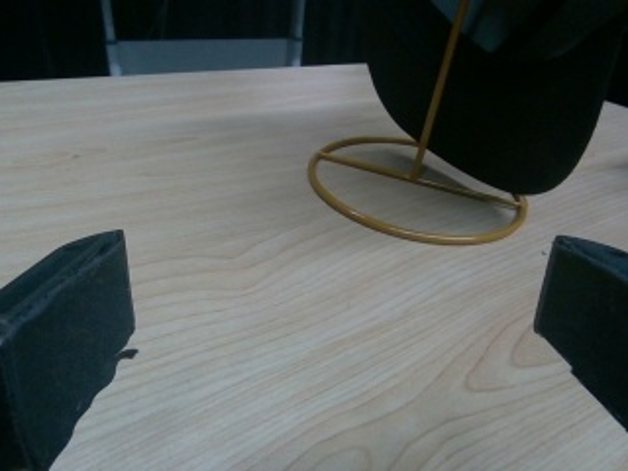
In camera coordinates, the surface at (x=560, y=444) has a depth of 16.0 centimeters.
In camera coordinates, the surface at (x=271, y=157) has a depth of 33.9 centimeters.
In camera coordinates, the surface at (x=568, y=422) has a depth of 16.8 centimeters.
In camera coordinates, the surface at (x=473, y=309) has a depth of 21.7 centimeters.
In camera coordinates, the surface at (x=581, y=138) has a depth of 25.3 centimeters.
